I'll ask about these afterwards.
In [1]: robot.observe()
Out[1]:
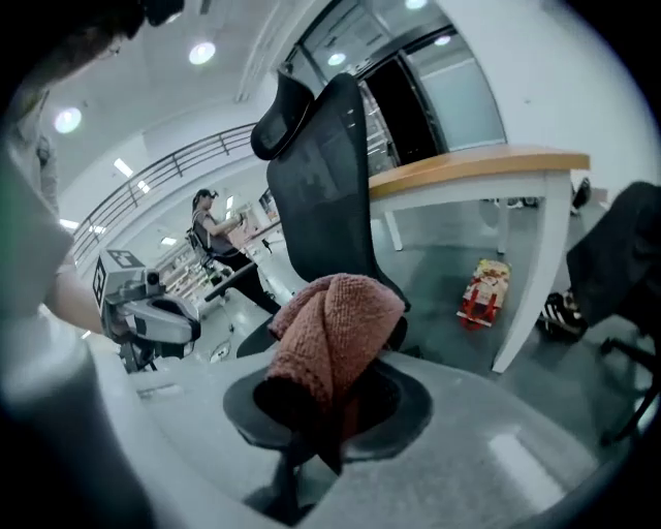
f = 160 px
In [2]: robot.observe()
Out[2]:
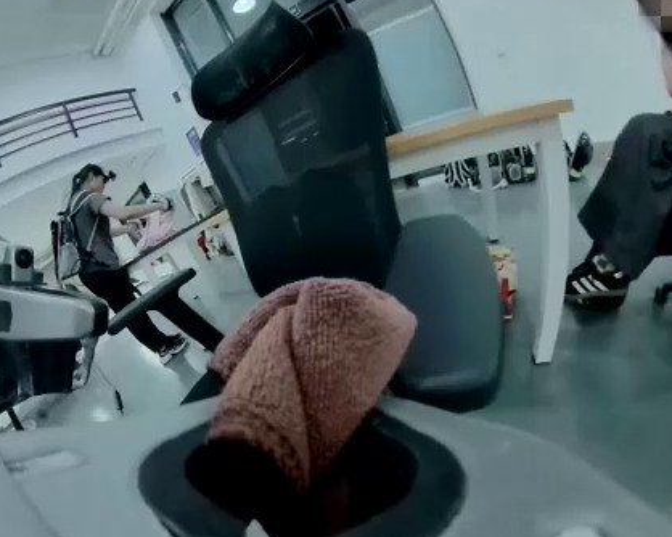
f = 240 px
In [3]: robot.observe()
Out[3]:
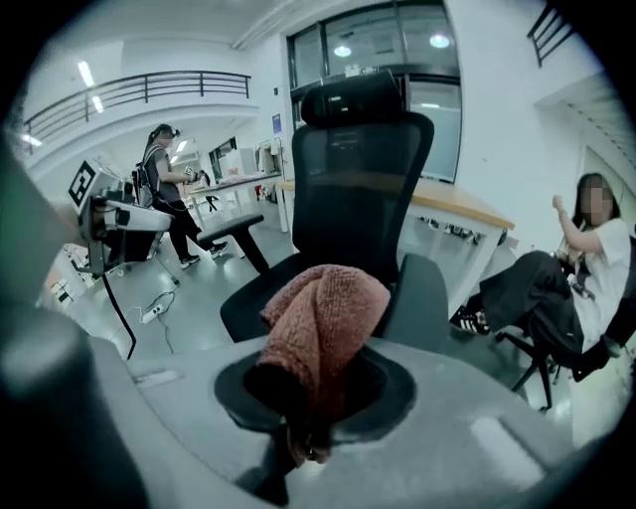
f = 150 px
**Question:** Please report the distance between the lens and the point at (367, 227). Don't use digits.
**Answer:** forty-nine centimetres

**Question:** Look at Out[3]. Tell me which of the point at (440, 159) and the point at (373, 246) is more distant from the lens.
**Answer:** the point at (440, 159)

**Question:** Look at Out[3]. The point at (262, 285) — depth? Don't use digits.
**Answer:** fifty-six centimetres

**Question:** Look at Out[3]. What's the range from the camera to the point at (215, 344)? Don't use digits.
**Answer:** seventy-seven centimetres

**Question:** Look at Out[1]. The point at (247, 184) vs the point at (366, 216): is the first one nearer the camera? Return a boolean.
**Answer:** false

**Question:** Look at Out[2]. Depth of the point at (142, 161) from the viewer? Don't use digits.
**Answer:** three hundred seventy-four centimetres

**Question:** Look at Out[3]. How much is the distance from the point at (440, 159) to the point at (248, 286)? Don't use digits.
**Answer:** three hundred eighteen centimetres

